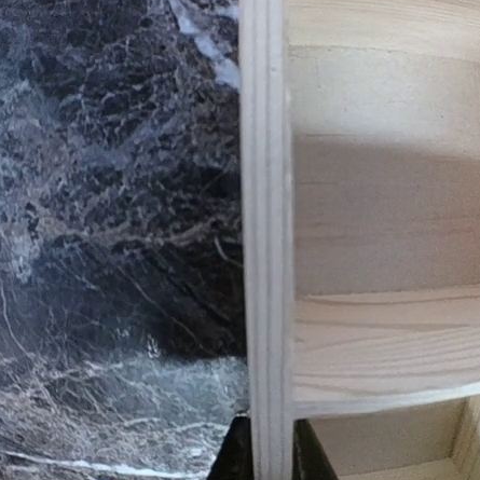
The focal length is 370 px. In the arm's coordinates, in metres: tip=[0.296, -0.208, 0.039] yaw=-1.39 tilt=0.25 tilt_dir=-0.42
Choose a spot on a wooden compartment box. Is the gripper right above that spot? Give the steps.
Wooden compartment box: pixel (428, 113)
Going straight down, the gripper lands at: (257, 369)
Offset right in the image ~ 0.055 m
Offset up in the image ~ 0.083 m
Image right, in the arm's axes = (cos(yaw), sin(yaw)) = (cos(-1.39), sin(-1.39)) = (0.180, -0.984)
Image up, in the arm's axes = (-sin(yaw), cos(yaw)) = (0.984, 0.180)
Move = offset right * image right + offset up * image up = 0.055 * (0.180, -0.984) + 0.083 * (0.984, 0.180) = (0.092, -0.039) m
Goal = tip + move = (0.296, -0.208) + (0.092, -0.039) = (0.388, -0.247) m
Length of the move = sqrt(0.092**2 + (-0.039)**2) = 0.100 m
Lined up (within 0.02 m)? 0.100 >= 0.02, so no
